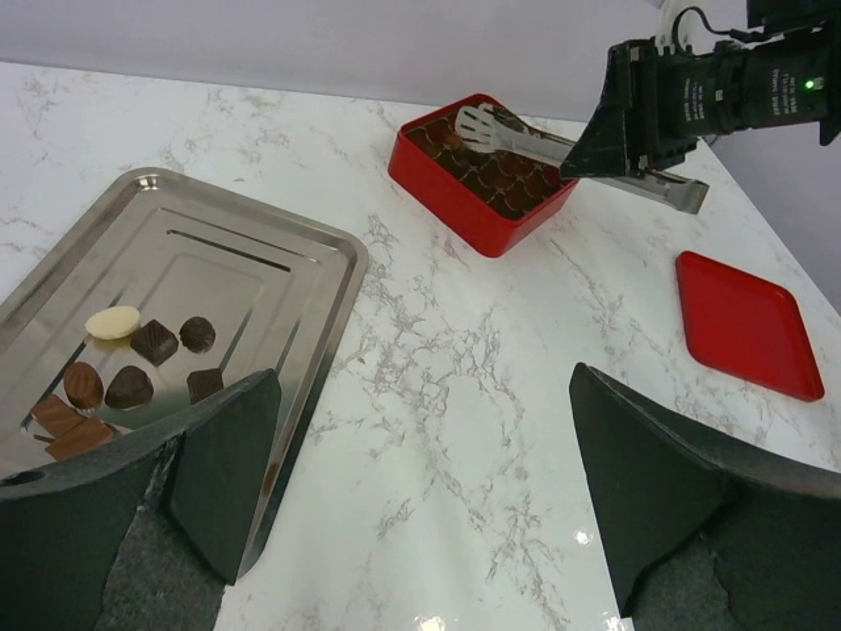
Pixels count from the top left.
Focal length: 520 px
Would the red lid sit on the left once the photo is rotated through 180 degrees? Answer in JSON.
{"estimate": "yes"}
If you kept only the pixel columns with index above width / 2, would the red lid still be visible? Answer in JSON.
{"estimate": "yes"}
